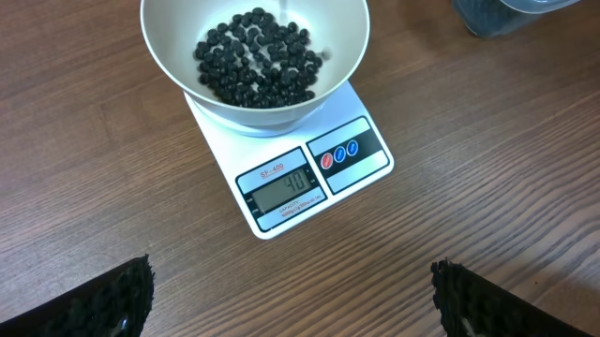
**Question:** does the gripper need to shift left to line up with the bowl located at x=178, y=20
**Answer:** Yes.

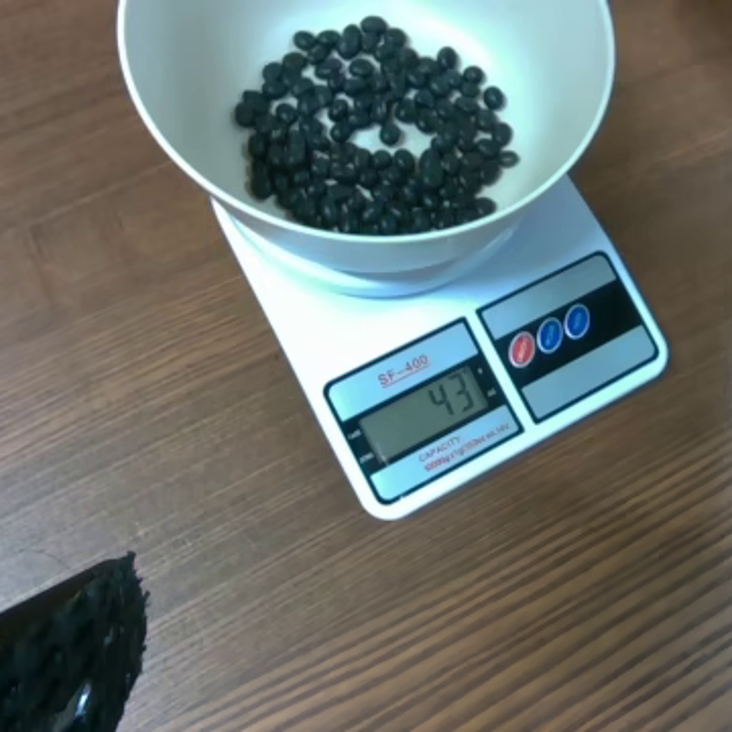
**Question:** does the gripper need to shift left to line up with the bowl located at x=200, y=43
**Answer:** Yes.

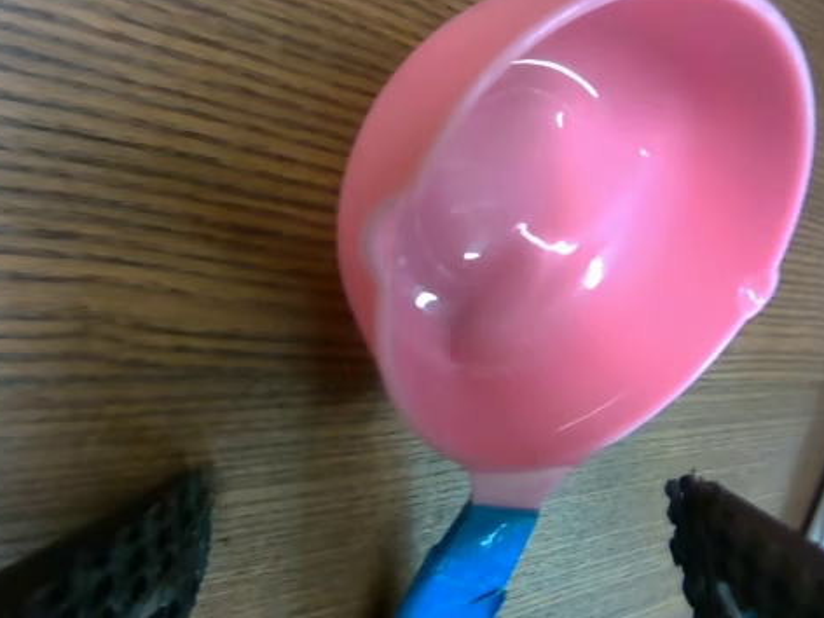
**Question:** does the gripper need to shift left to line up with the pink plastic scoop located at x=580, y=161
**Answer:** No.

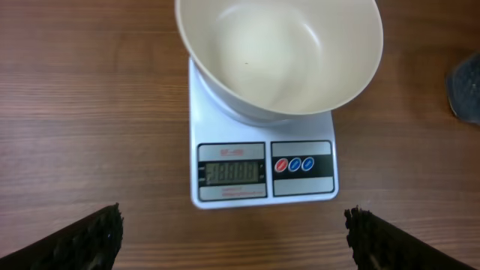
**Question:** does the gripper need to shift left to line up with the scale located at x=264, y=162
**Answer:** No.

